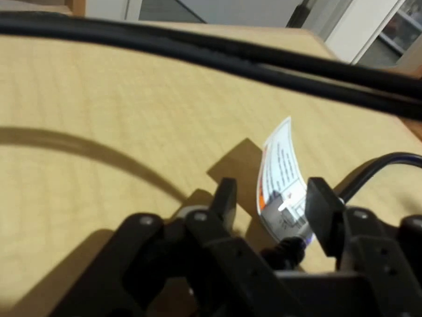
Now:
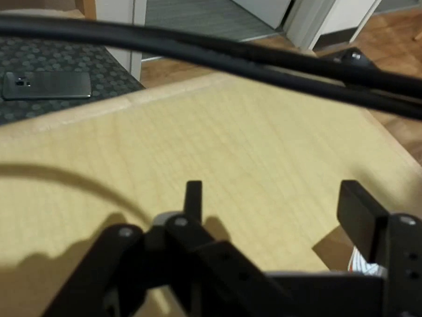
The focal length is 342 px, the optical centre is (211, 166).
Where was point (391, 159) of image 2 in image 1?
[399, 137]
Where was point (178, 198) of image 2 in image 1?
[144, 123]
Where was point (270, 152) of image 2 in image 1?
[262, 102]
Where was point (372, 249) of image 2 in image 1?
on the gripper
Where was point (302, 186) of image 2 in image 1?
[299, 141]
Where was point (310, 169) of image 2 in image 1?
[309, 127]
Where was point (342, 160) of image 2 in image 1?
[345, 126]
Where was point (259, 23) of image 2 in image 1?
hidden
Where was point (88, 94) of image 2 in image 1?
hidden
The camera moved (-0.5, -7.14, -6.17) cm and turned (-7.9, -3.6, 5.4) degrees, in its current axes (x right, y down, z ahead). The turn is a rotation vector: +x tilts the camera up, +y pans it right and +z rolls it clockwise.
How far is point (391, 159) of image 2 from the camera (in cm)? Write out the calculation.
Match in image 1: (399, 137)
Lens distortion: small
With the camera's turn undone = (399, 137) rotated by (7.9, 3.6, -5.4) degrees = (427, 67)
Disparity in y = 67 - 159 = -92 px
Pixels from centre = 67 - 166 = -99 px
Depth = (focal length * move down - pixels from centre * move ahead) / disparity = (342 * (-7.14) - (-99) * (-6.17)) / (-92) = (-2441.88 - 610.83) / (-92) = -3052.71 / (-92) = 33.2 cm
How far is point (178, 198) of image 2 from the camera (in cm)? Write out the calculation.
Match in image 1: (144, 123)
Lens distortion: small
With the camera's turn undone = (144, 123) rotated by (7.9, 3.6, -5.4) degrees = (159, 80)
Disparity in y = 80 - 198 = -118 px
Pixels from centre = 80 - 166 = -86 px
Depth = (focal length * move down - pixels from centre * move ahead) / disparity = (342 * (-7.14) - (-86) * (-6.17)) / (-118) = (-2441.88 - 530.62) / (-118) = -2972.5 / (-118) = 25.2 cm
